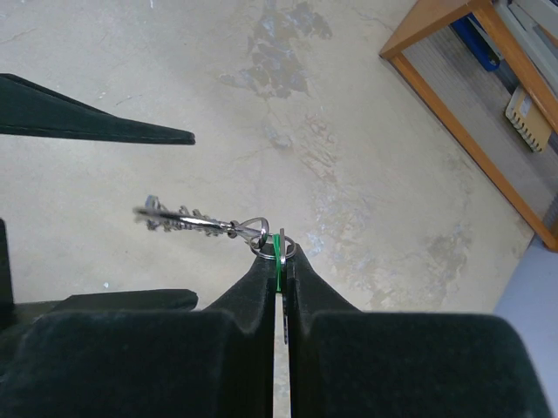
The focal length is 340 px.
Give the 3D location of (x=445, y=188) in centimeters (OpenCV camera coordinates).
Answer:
(25.6, -4.0, 54.0)

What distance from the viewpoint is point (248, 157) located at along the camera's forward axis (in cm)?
42.9

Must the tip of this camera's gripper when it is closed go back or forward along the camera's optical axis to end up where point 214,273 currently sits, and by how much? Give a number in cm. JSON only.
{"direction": "forward", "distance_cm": 26.9}

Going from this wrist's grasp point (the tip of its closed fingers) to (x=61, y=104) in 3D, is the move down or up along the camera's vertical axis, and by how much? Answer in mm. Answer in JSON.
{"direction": "up", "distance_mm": 49}

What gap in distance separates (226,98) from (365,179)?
0.722ft

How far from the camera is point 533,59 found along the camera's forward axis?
1.248 ft

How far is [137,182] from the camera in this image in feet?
1.26

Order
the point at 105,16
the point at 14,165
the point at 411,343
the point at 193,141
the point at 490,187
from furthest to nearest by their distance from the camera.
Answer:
the point at 490,187 → the point at 105,16 → the point at 14,165 → the point at 193,141 → the point at 411,343

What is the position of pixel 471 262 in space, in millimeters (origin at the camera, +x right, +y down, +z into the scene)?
(310, 81, 564)

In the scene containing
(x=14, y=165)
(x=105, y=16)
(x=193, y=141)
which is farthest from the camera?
(x=105, y=16)

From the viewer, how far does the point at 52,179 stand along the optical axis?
356mm

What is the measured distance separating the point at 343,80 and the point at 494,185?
12.78 inches

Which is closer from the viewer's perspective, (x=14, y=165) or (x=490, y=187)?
(x=14, y=165)

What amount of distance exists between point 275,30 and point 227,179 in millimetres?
203

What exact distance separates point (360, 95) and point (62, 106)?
1.433ft

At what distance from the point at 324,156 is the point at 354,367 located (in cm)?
44.6

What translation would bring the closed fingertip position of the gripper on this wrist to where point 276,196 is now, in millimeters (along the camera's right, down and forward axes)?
(-9, -38, 294)

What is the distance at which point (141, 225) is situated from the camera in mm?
388

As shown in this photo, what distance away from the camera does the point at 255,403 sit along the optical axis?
2.49 inches

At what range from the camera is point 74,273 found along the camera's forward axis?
1.201 ft

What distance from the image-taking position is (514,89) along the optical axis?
0.59 meters

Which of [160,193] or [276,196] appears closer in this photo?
[160,193]

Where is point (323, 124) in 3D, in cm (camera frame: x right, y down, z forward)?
(5.2, -12.1, 46.3)

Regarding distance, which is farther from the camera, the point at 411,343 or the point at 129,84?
the point at 129,84

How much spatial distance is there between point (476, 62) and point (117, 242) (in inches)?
23.66

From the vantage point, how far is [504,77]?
579mm

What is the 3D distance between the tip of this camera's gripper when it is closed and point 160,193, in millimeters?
285
